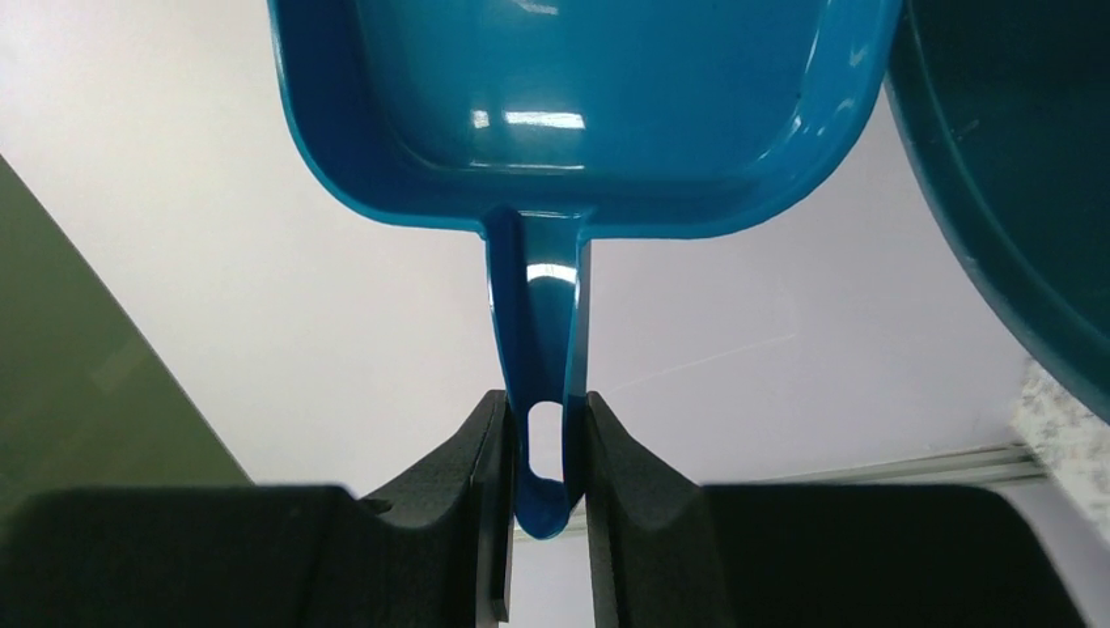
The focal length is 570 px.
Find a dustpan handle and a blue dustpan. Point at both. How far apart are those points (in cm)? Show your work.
Dustpan handle: at (537, 251), depth ≈ 11.9 cm
Blue dustpan: at (549, 124), depth ≈ 12.6 cm
Difference in the image plane ≈ 2.9 cm
Depth difference = 12.6 - 11.9 = 0.7 cm
Straight-line distance = √(difference in the image plane² + depth difference²) = √(2.9² + 0.7²) = 3.0 cm
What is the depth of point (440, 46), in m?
0.124
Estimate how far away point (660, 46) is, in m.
0.116
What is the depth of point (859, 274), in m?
0.523
